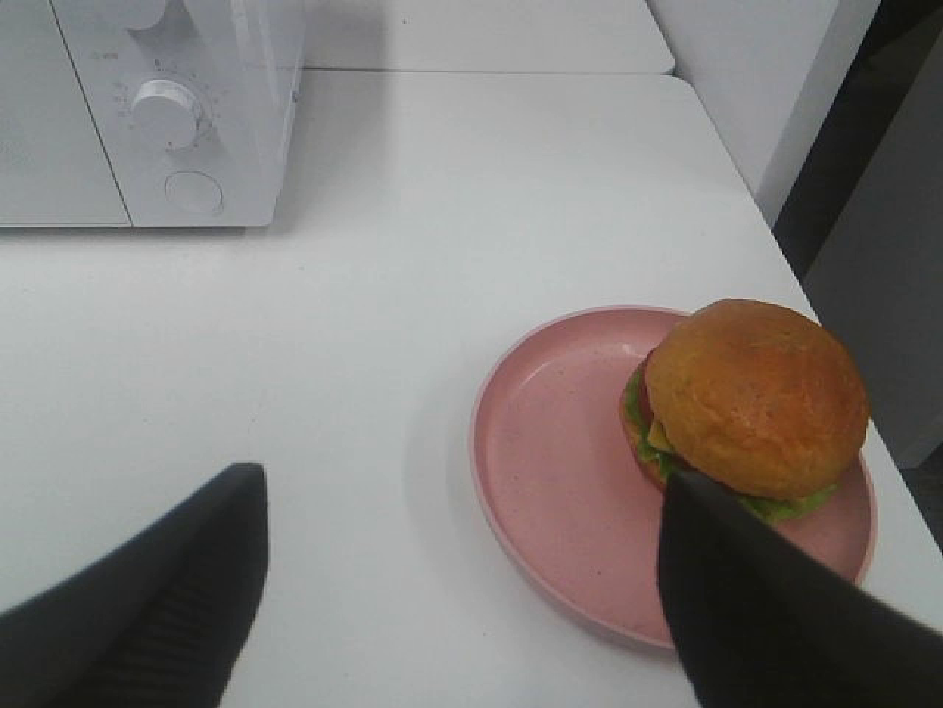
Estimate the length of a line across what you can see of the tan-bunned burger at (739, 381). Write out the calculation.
True span ≈ 9.8 cm
Endpoints: (676, 326), (842, 471)
Apparent span = √((842 - 676)² + (471 - 326)²) = 220 px
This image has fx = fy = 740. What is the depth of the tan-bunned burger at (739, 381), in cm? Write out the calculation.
Depth = focal length · true span / apparent span = 740 · 9.8 / 220 = 33.0 cm
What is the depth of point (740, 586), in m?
0.094
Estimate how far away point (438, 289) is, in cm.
50.0
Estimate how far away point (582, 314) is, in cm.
45.5
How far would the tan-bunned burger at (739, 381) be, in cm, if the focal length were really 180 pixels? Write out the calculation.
Depth = focal length · true span / apparent span = 180 · 9.8 / 220 = 8.0 cm
